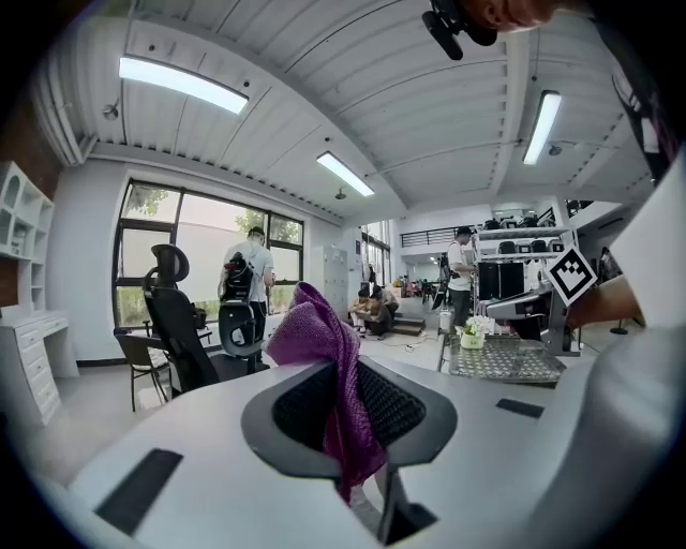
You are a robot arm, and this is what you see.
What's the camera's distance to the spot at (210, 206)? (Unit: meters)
2.193 m

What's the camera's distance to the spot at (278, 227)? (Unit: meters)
3.299 m

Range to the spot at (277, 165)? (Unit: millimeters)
2159 mm

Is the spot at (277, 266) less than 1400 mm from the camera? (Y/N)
N

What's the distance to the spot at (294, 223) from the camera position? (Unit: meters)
3.632 m

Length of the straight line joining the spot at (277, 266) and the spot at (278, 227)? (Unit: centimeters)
84.1 cm

